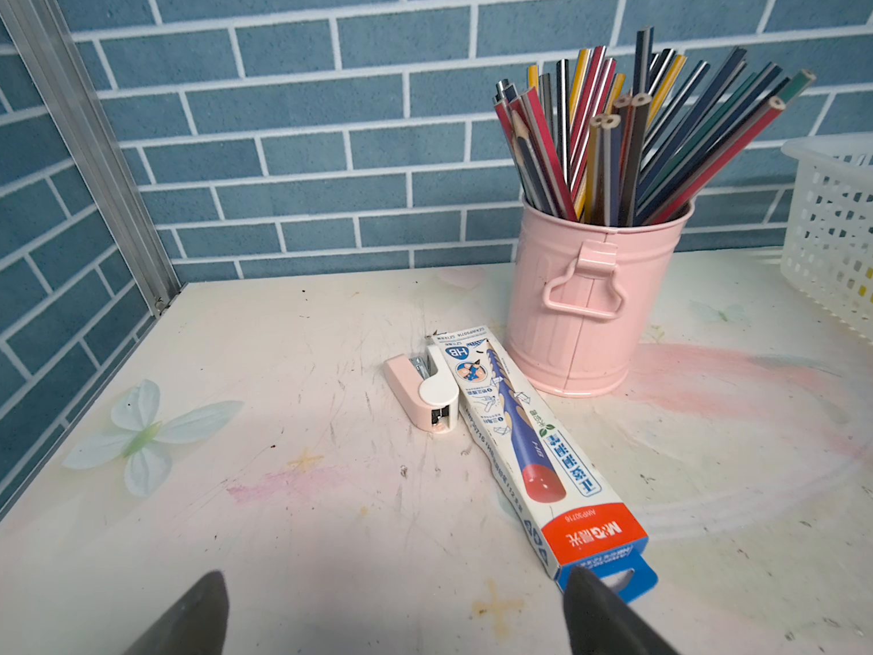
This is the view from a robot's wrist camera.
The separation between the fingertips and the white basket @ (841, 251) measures 43 centimeters.
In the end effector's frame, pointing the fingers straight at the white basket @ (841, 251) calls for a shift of 35 centimeters right and 3 centimeters up.
